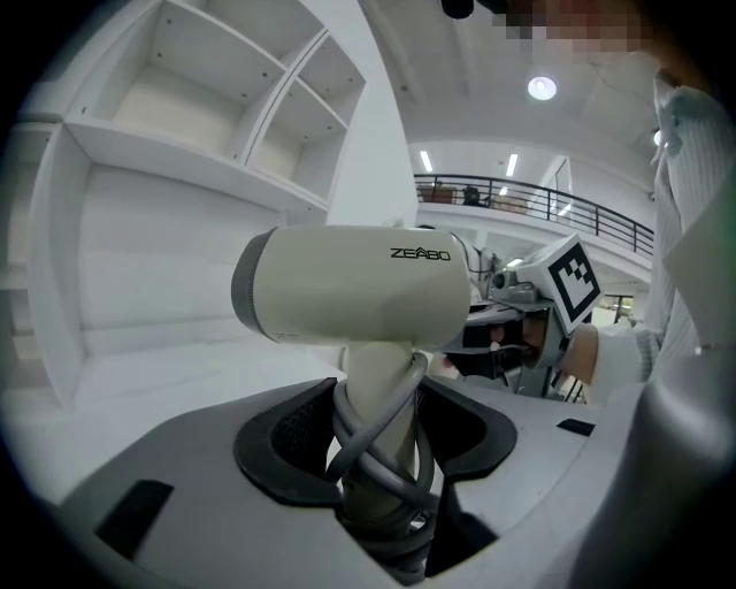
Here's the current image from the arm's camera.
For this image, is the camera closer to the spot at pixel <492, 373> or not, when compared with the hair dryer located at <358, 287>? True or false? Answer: False
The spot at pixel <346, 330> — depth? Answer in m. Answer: 0.079 m
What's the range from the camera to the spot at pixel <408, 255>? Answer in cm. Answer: 7.7 cm
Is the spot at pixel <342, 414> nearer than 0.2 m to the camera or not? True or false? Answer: True
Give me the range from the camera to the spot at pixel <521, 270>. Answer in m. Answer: 0.150 m
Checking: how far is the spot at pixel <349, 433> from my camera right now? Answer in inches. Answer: 2.7 in
